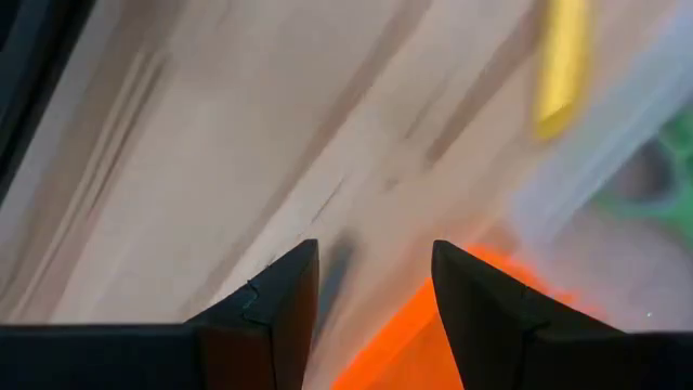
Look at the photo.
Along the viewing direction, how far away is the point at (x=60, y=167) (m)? around 0.143 m
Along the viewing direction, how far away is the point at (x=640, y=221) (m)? around 0.170 m
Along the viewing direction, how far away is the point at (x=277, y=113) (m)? around 0.143 m
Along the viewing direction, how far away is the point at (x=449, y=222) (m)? around 0.168 m
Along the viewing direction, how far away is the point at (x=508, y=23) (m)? around 0.137 m
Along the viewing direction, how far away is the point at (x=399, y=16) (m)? around 0.133 m
